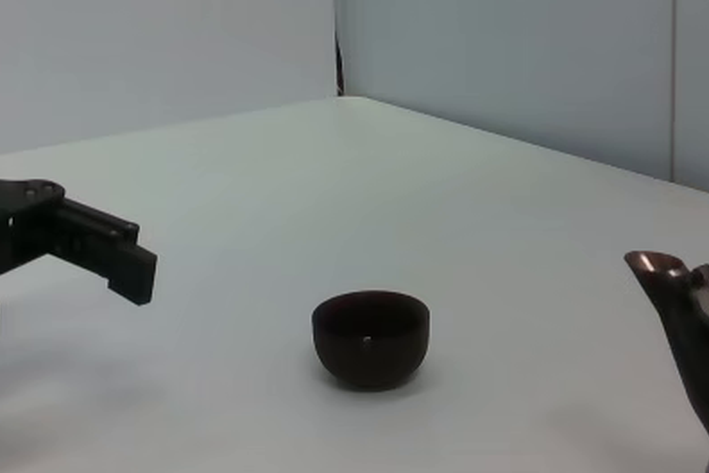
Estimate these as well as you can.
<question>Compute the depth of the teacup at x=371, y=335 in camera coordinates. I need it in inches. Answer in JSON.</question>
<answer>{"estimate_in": 18.8}</answer>
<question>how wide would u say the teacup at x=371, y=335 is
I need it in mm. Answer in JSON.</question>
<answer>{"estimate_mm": 48}</answer>
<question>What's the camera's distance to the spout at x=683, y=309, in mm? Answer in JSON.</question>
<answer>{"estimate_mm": 324}</answer>
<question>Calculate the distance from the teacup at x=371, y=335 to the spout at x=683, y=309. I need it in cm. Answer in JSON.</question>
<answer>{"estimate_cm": 17.8}</answer>
